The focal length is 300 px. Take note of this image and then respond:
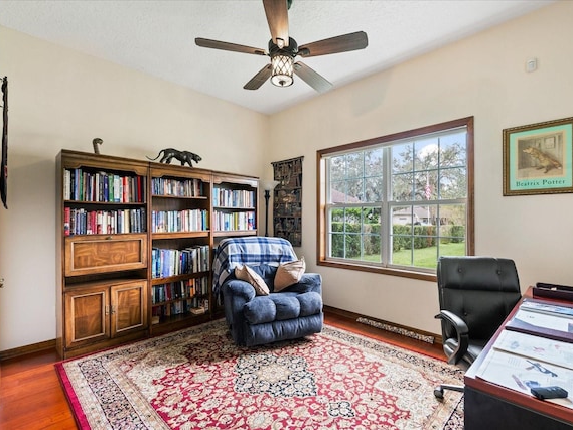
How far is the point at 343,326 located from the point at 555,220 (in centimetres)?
215

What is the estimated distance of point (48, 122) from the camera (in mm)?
2851

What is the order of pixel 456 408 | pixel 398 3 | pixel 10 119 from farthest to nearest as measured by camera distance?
1. pixel 10 119
2. pixel 398 3
3. pixel 456 408

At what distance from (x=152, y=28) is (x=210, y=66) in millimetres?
720

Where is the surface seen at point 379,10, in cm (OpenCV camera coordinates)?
(73, -160, 231)

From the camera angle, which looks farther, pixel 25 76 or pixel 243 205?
pixel 243 205

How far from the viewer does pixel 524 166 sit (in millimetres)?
2358

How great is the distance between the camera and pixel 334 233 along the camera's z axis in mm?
3916

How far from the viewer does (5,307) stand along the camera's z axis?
2641 mm

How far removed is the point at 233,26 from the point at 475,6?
6.37 feet

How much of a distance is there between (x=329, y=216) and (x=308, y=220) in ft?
0.99

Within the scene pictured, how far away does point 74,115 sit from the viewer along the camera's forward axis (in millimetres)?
2990

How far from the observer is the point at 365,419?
1779 millimetres

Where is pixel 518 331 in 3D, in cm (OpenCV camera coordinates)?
(107, 54, 133)

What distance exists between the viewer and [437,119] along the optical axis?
9.38 ft

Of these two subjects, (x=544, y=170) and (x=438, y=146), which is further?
(x=438, y=146)

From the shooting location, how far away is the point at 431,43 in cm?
275

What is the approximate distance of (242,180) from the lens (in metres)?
3.92

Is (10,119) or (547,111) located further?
(10,119)

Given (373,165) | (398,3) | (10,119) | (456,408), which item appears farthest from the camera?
(373,165)

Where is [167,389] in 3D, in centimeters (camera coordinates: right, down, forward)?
(-83, 123, 213)

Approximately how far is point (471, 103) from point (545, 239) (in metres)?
1.31

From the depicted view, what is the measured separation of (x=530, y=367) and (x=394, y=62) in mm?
2996
